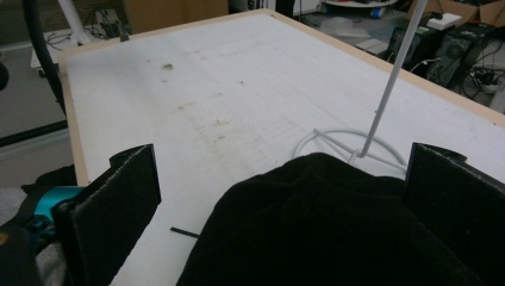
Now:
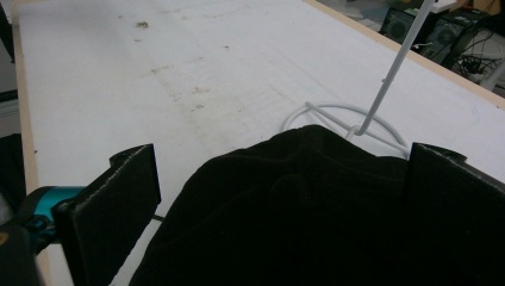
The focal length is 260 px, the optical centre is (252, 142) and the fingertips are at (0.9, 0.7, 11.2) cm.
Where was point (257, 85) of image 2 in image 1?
[270, 115]
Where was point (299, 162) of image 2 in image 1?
[304, 185]
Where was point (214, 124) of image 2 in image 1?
[235, 153]
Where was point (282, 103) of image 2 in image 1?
[293, 130]
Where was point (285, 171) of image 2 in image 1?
[294, 192]
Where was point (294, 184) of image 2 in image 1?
[301, 202]
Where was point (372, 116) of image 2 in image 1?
[372, 137]
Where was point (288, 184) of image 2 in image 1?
[297, 202]
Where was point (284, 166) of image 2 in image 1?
[293, 189]
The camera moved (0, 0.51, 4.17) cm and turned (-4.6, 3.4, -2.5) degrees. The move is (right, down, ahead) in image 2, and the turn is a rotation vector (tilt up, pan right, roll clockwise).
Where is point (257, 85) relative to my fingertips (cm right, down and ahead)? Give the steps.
Match in image 1: (270, 115)
Lens distortion: small
Without the rotation = (270, 115) rotated by (4.6, -3.4, 2.5) degrees = (256, 94)
Shift in y = 94 − 85 = 9 px, too small to triangulate
Depth by eye ≈ 33.0 cm
Right of the camera = (x − centre x) × depth ÷ focal length = (257 − 252) × 33.0 ÷ 260 = 0.6 cm
Down from the camera = (y − centre y) × depth ÷ focal length = (85 − 142) × 33.0 ÷ 260 = -7.2 cm
From the fingertips = (right, down, depth) − fingertips = (0.6, -7.2, 33.0) − (0.9, 0.7, 11.2) = (-0.3, -7.9, 21.8) cm
Between the fingers? no
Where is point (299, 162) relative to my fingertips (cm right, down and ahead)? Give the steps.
Match in image 1: (304, 185)
Lens distortion: small
Without the rotation = (304, 185) rotated by (4.6, -3.4, 2.5) degrees = (286, 165)
Shift in x = 286 − 299 = -13 px
Pixels from centre = 286 − 252 = 34 px
Depth = (focal length × move right − pixels from centre × move ahead) ÷ shift = (260 × 0 − 34 × 4.17) ÷ (-13) = (0 − 141.78) ÷ (-13) = -141.78 ÷ (-13) = 10.9 cm
Right of the camera = (x − centre x) × depth ÷ focal length = (299 − 252) × 10.9 ÷ 260 = 2.0 cm
Down from the camera = (y − centre y) × depth ÷ focal length = (162 − 142) × 10.9 ÷ 260 = 0.8 cm
From the fingertips = (right, down, depth) − fingertips = (2.0, 0.8, 10.9) − (0.9, 0.7, 11.2) = (1.1, 0.1, -0.3) cm
Between the fingers? yes
